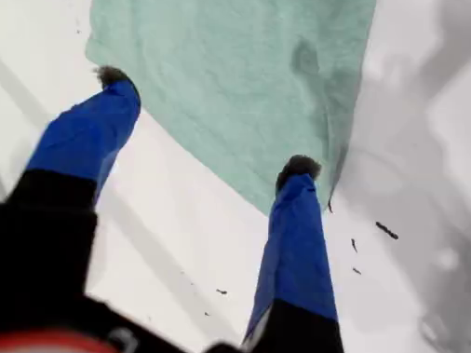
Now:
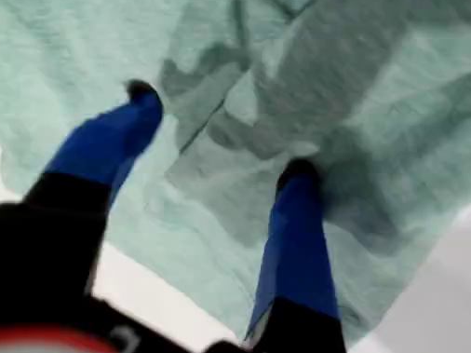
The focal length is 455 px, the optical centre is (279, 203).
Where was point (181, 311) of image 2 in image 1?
[209, 184]
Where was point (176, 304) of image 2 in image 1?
[207, 178]
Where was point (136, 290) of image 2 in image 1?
[184, 173]
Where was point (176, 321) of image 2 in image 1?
[204, 194]
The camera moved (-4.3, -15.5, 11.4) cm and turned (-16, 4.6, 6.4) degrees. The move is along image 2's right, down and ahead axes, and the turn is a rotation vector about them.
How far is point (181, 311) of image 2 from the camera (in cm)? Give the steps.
In image 1: (209, 184)
Lens distortion: small
Without the rotation = (209, 184) rotated by (16, -4.6, -6.4) degrees = (157, 61)
Disparity in y = 61 - 311 = -250 px
Pixels from centre = 61 - 203 = -142 px
Depth = (focal length * move down - pixels from centre * move ahead) / disparity = (455 * (-15.5) - (-142) * 11.4) / (-250) = (-7052.5 - (-1618.8)) / (-250) = -5433.7 / (-250) = 21.7 cm
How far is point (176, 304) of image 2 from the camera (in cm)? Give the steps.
In image 1: (207, 178)
Lens distortion: small
Without the rotation = (207, 178) rotated by (16, -4.6, -6.4) degrees = (154, 55)
Disparity in y = 55 - 304 = -249 px
Pixels from centre = 55 - 203 = -148 px
Depth = (focal length * move down - pixels from centre * move ahead) / disparity = (455 * (-15.5) - (-148) * 11.4) / (-249) = (-7052.5 - (-1687.2)) / (-249) = -5365.3 / (-249) = 21.5 cm
